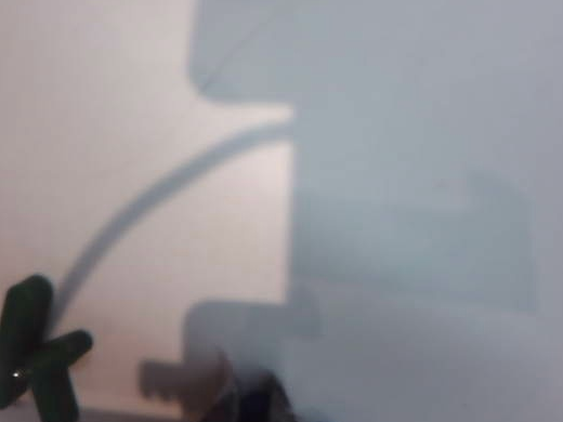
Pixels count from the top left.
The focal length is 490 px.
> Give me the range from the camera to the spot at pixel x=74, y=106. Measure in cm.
Approximately 9.7 cm.
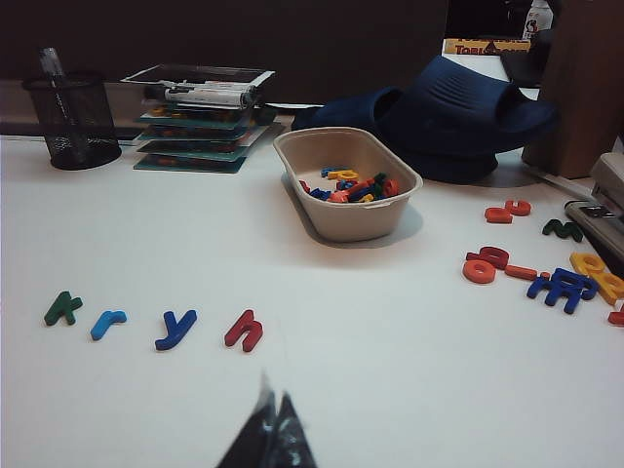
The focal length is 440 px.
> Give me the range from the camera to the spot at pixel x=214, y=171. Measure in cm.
Approximately 53.8 cm.
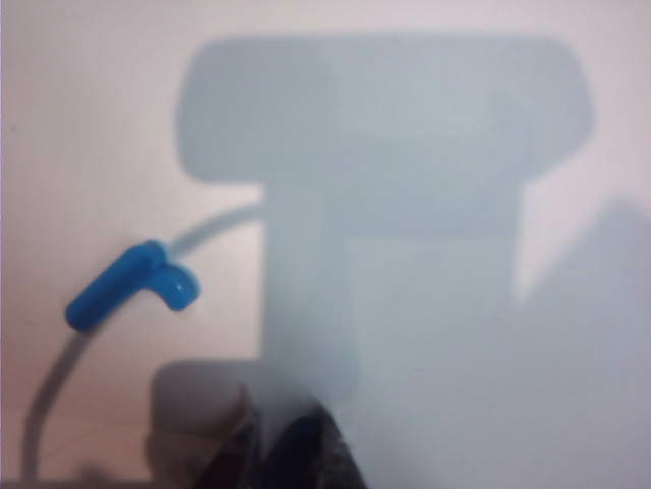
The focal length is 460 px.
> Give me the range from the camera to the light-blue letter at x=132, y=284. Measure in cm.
Approximately 9.2 cm.
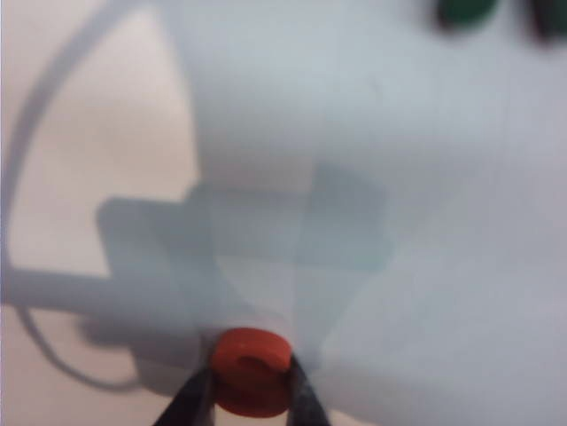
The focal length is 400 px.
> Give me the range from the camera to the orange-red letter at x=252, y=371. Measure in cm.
Approximately 9.3 cm.
